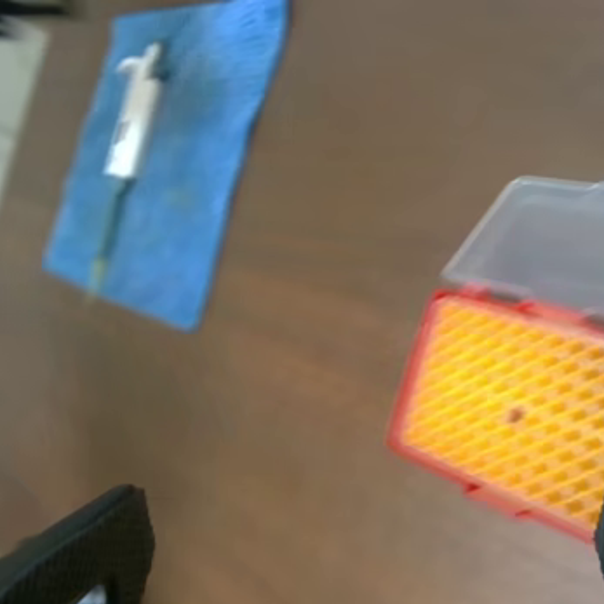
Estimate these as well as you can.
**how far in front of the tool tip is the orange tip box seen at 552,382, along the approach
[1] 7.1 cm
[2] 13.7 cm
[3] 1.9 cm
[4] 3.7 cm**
2

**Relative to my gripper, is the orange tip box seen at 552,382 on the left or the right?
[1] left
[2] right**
2

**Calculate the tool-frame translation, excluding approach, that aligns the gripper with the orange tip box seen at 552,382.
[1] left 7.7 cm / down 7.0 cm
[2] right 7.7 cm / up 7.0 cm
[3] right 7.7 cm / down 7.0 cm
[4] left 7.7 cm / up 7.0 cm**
3

